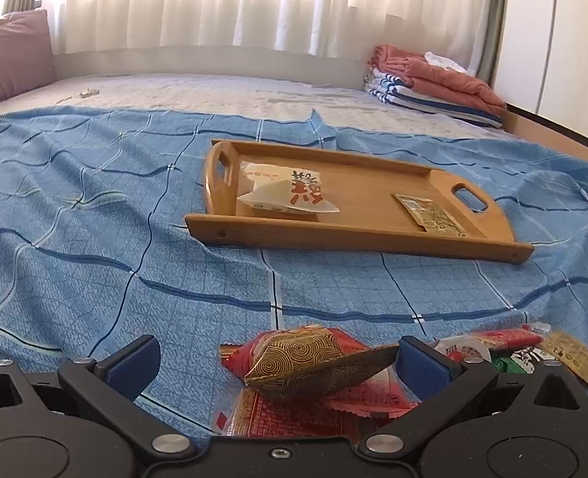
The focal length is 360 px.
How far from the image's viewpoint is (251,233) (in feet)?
1.006

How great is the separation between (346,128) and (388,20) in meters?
1.125

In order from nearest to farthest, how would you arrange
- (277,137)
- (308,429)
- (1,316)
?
(308,429)
(1,316)
(277,137)

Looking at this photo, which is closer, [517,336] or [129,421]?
[129,421]

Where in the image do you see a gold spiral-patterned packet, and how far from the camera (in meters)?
[311, 372], 0.137 meters

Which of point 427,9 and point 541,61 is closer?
point 541,61

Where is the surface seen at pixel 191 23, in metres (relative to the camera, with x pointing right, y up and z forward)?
(-0.447, 0.971, 1.386)

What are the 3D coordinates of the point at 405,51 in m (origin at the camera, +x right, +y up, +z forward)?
(0.532, 0.888, 1.508)

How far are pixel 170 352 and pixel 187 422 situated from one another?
0.157ft

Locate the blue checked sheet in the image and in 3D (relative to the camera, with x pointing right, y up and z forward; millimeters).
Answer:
[97, 245], at (-159, -4, 264)

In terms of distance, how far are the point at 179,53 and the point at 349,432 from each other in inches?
66.62

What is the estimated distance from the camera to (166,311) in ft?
0.737

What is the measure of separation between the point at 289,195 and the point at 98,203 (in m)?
0.192

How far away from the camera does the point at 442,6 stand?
4.804ft

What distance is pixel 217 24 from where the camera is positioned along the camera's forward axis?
140.3 cm

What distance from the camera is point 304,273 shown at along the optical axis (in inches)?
11.52

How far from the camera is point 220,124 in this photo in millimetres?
631

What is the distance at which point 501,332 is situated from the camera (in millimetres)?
240

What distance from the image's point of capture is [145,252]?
0.912 ft
